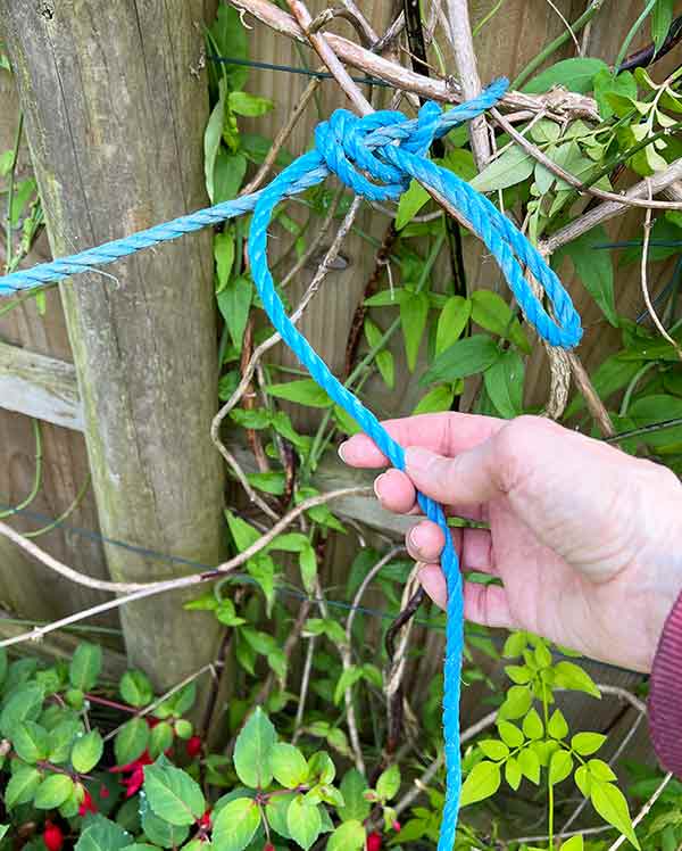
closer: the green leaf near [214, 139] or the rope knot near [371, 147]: rope knot
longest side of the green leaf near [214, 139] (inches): 3
